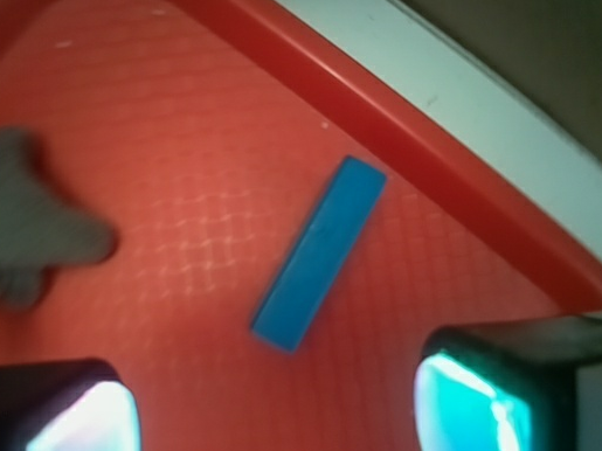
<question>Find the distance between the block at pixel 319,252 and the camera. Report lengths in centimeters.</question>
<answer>Approx. 13.8 centimeters</answer>
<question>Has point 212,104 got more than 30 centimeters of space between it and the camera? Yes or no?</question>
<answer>No</answer>
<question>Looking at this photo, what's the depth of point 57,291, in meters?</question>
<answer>Approx. 0.131 meters</answer>
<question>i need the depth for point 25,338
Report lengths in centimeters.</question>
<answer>Approx. 12.7 centimeters</answer>
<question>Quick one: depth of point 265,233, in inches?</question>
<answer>Approx. 5.7 inches</answer>
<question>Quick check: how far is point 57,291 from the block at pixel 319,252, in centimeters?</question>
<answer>Approx. 9.5 centimeters</answer>
